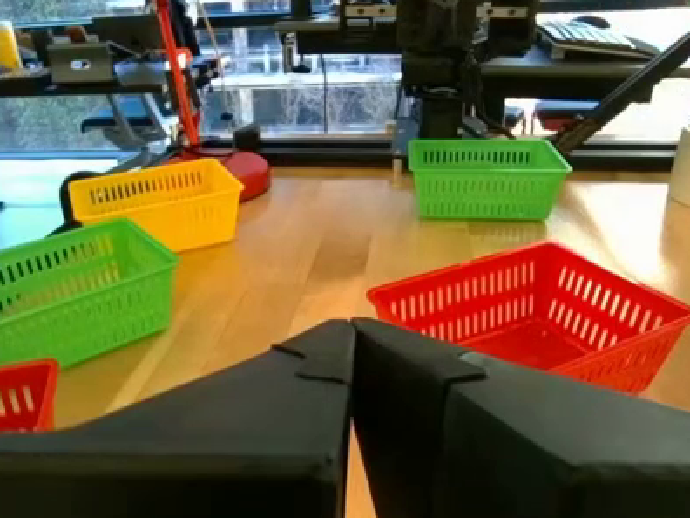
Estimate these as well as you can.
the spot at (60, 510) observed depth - 3.4 cm
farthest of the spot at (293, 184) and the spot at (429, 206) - The spot at (293, 184)
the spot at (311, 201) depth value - 68.5 cm
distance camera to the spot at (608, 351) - 31.5 cm
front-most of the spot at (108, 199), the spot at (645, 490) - The spot at (645, 490)
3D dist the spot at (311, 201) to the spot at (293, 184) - 6.7 cm
